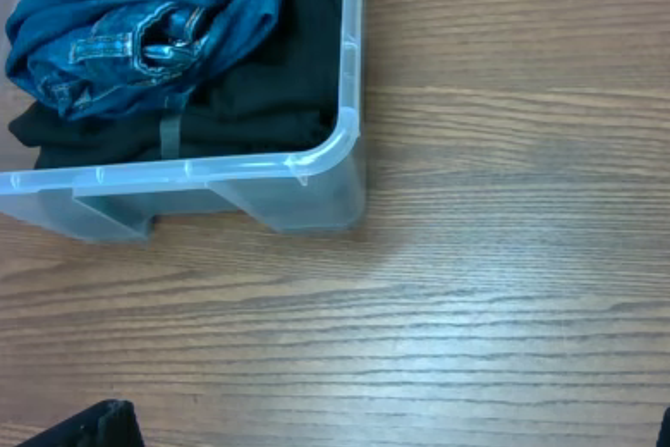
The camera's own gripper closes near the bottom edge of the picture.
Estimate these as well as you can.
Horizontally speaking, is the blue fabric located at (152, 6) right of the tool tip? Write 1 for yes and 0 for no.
0
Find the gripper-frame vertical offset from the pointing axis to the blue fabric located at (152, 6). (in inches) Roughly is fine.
up 2
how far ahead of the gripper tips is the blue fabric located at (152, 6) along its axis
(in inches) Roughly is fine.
11
